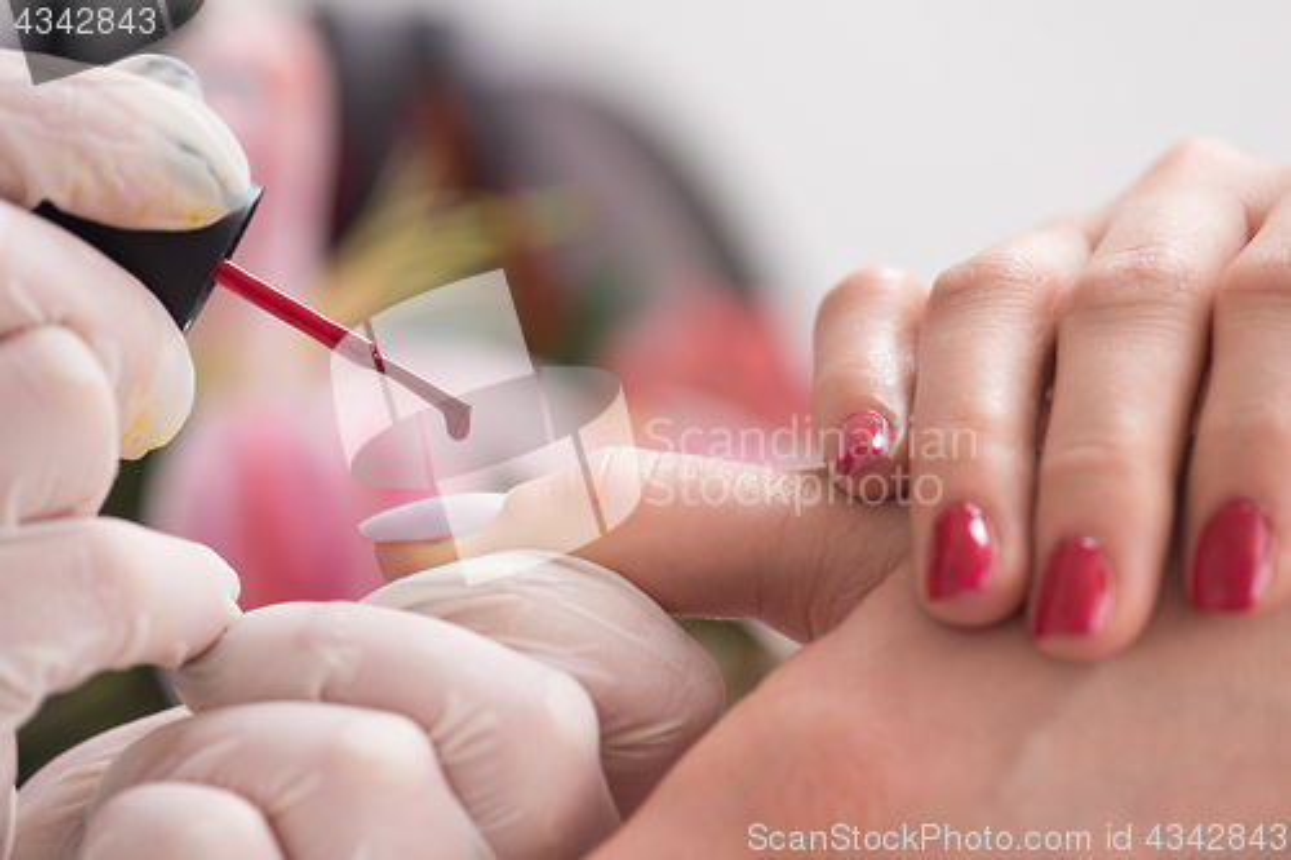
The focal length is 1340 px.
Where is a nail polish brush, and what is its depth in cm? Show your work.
Pixel: (213, 267)
Endpoints: (42, 205), (466, 406)
Size in the image = √((466 − 42)² + (406 − 205)²) = 469 px
True size ≈ 5.0 cm
Distance = focal length × true size ÷ size in the image = 1340 × 5.0 ÷ 469 = 14.3 cm
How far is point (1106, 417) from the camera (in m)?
0.15
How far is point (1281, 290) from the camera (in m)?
0.15
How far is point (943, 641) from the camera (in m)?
0.15
